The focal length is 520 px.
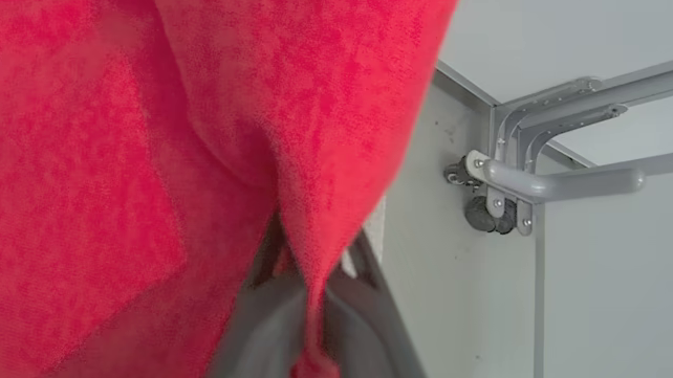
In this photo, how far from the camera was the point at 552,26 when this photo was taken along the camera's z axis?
0.680 meters

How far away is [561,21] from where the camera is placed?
0.671m

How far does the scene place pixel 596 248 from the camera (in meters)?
0.744

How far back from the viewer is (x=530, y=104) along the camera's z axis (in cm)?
83.6

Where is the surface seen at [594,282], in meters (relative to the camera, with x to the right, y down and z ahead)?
(0.364, 0.132, 0.732)

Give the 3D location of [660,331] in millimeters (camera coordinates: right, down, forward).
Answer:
(410, 180, 653)

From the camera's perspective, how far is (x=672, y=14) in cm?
62.7

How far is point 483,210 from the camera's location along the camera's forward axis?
0.836m

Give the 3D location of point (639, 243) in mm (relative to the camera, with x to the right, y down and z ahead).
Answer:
(413, 74, 706)

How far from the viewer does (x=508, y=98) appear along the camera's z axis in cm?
84.8

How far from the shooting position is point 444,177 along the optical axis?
828 millimetres

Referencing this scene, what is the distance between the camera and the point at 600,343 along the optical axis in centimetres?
70.0
